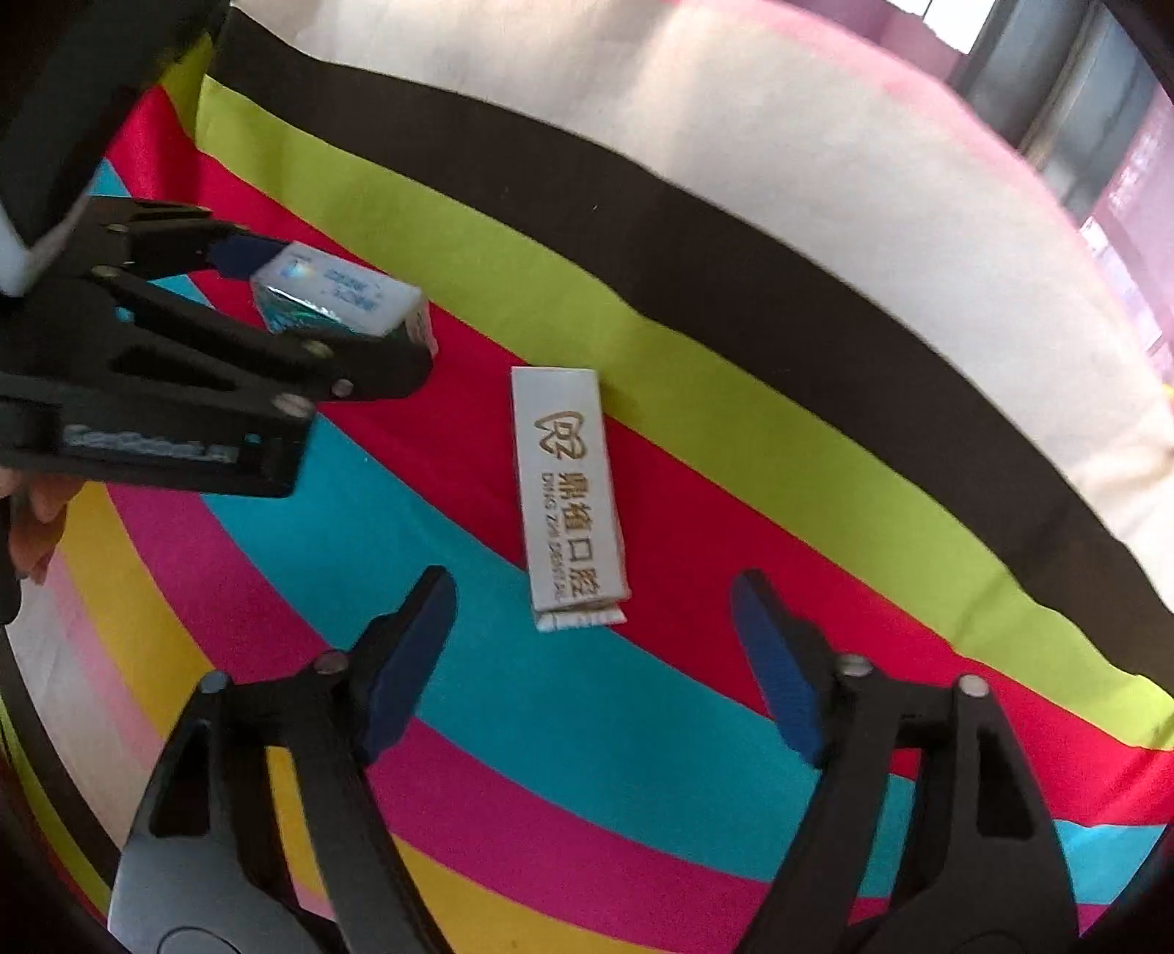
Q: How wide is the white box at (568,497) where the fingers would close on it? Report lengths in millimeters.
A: 33 millimeters.
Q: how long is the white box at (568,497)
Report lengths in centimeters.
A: 9.3 centimeters.
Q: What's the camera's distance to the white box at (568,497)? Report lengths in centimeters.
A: 15.7 centimeters.
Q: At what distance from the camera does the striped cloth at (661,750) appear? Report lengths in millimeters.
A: 142 millimeters.
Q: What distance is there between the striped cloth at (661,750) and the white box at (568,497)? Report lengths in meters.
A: 0.101 meters.
